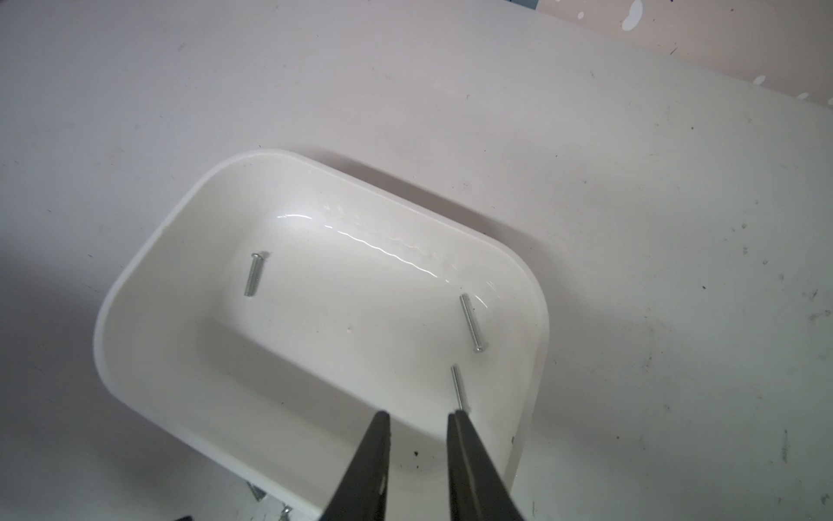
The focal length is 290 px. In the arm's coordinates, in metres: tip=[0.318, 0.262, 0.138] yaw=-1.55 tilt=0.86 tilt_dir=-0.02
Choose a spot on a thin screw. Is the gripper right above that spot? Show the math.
Thin screw: at (256, 268)
Where the gripper would land: (409, 405)
Offset right in the image ≈ -0.128 m
Offset up in the image ≈ 0.096 m
Image right, in the arm's axes = (cos(yaw), sin(yaw)) = (cos(-1.55), sin(-1.55)) = (0.021, -1.000)
Image up, in the arm's axes = (-sin(yaw), cos(yaw)) = (1.000, 0.021)
Move = offset right × image right + offset up × image up = -0.128 × (0.021, -1.000) + 0.096 × (1.000, 0.021) = (0.093, 0.130) m
Goal = tip + move = (0.318, 0.262) + (0.093, 0.130) = (0.411, 0.392) m
Length of the move = √(0.093² + 0.130²) = 0.160 m
Lined up (within 0.02 m)? 0.160 ≥ 0.02, so no
